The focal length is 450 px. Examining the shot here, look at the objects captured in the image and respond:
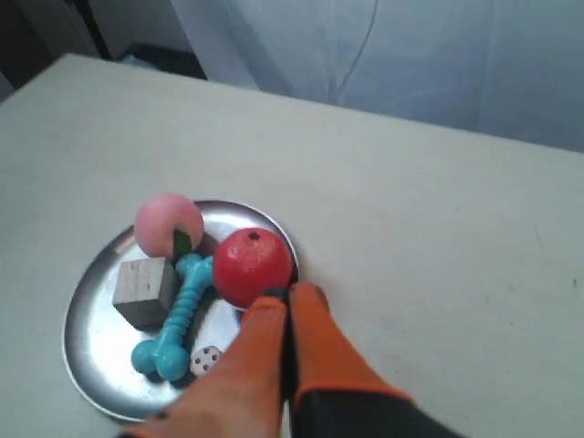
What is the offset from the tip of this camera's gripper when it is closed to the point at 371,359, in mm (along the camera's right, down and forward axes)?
(76, 116, 298)

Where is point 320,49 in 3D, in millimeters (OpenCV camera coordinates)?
(53, -266, 798)

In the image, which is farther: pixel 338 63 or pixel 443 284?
pixel 338 63

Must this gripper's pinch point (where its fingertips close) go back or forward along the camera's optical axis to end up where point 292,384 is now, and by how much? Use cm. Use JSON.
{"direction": "back", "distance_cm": 2.0}

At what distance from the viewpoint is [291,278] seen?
0.466 meters

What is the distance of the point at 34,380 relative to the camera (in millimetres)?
467

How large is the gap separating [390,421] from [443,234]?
1.509 ft

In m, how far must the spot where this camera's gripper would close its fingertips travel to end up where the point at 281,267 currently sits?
0.324

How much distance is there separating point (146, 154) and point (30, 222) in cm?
18.3

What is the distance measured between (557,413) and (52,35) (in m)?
1.854

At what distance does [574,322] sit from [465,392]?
4.78 inches

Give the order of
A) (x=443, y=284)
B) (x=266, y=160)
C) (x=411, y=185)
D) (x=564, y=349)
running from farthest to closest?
(x=266, y=160), (x=411, y=185), (x=443, y=284), (x=564, y=349)

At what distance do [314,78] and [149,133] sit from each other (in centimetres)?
32.6

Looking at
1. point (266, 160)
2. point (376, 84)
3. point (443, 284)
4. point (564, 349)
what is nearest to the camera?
point (564, 349)

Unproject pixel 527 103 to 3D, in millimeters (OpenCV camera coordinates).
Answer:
(345, -141, 661)

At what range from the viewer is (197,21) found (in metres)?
0.926

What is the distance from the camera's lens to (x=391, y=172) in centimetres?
57.2

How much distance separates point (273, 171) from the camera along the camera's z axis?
24.21 inches

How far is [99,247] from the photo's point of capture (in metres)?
0.577

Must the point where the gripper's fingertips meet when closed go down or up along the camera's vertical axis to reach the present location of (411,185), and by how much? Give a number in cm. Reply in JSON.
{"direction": "up", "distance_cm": 5.0}

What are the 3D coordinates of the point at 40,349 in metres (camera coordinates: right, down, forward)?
(-0.271, 0.161, 0.491)

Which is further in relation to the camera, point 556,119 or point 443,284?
point 556,119

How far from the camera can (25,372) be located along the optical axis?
47.5 cm

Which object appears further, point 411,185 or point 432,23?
point 432,23

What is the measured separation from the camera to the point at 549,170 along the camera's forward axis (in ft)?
1.736

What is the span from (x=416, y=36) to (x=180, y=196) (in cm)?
42.7

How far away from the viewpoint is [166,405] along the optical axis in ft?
1.379
